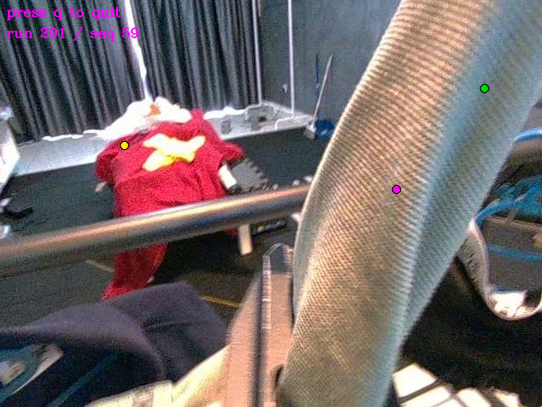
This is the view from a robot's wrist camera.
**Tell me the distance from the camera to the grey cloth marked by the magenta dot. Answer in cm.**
6.7 cm

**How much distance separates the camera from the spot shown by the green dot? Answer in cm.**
7.4 cm

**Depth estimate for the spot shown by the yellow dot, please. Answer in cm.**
156.2 cm

